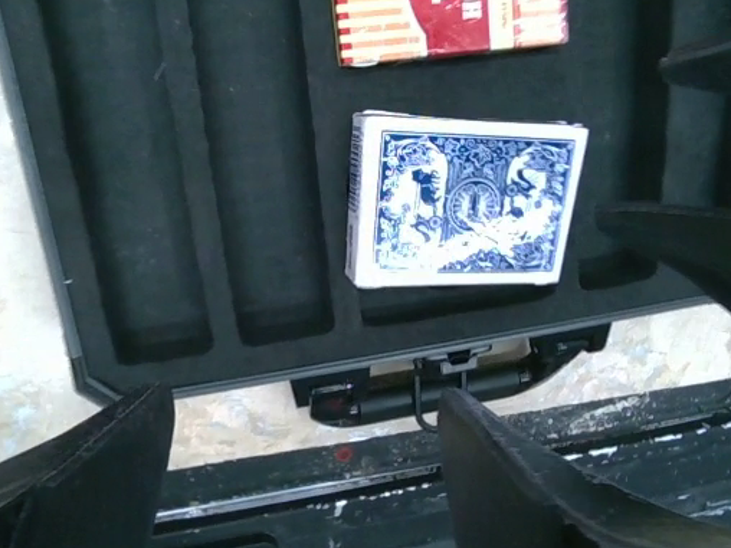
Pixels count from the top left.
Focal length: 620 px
The span of the blue card deck @ column 461, row 183 from edge to edge is 6 cm.
In real life, the blue card deck @ column 461, row 183 is about 9 cm long.
The distance from the camera to the red card deck @ column 428, row 0 is 23 cm.
